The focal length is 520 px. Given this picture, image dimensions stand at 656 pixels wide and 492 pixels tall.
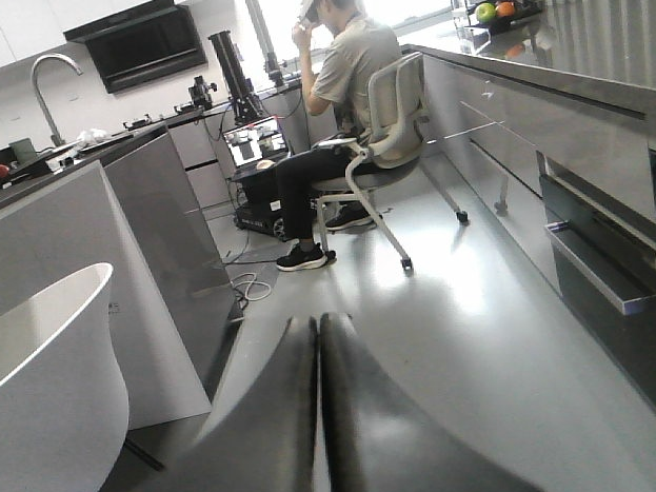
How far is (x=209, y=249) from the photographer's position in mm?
2218

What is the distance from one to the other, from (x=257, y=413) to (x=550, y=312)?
1.616m

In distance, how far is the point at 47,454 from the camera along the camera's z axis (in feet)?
2.593

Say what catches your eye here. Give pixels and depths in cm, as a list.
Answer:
- grey island cabinet [151, 255]: 168.6 cm
- white rolling chair [386, 118]: 219.1 cm

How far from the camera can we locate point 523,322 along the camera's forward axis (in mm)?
1548

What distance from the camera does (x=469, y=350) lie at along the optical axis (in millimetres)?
1517

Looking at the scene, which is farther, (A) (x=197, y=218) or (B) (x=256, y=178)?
(B) (x=256, y=178)

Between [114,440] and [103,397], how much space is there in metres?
0.094

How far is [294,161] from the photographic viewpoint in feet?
8.104

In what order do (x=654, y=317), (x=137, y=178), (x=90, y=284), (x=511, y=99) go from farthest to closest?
(x=137, y=178)
(x=511, y=99)
(x=90, y=284)
(x=654, y=317)

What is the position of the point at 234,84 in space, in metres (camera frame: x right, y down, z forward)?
(-0.577, -0.992, 3.155)

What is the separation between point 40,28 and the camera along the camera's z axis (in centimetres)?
385.6

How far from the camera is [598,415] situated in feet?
3.908

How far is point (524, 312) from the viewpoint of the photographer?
62.44 inches

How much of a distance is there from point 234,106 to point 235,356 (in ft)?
5.683

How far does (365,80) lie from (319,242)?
36.89 inches

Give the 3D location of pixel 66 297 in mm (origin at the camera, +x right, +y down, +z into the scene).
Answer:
(-562, 111, 1122)

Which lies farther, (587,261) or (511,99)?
(511,99)
